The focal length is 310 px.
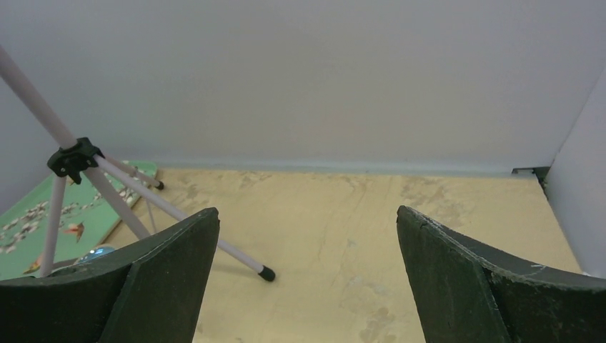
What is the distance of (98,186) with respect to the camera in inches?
15.97

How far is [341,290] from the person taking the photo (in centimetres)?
47.6

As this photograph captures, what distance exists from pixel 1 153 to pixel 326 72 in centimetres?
78.7

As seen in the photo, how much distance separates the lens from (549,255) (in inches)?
18.53

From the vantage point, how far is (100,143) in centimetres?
82.0

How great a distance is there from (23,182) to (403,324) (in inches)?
36.79

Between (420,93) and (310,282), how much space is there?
1.246 ft

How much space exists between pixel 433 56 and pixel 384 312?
41.1cm

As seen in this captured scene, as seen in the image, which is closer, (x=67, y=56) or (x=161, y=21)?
(x=161, y=21)

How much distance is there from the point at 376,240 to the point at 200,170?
1.490 ft

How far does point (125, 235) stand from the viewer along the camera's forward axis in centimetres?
62.6

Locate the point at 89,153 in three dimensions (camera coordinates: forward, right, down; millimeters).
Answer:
(388, -277, -28)

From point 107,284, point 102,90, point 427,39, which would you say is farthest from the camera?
point 102,90

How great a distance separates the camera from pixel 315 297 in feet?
1.555

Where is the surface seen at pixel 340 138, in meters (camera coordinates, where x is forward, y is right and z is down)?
(0.657, 0.067, -0.078)

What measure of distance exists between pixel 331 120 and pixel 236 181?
256 mm

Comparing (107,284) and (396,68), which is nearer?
(107,284)

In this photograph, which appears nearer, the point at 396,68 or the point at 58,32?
the point at 396,68

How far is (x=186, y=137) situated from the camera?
0.744 metres

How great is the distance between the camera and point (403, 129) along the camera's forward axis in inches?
24.09

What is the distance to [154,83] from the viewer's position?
660 mm

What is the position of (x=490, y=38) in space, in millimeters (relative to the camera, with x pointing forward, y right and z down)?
(476, 282, -212)

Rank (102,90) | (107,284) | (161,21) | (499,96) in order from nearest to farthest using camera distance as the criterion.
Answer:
(107,284)
(499,96)
(161,21)
(102,90)
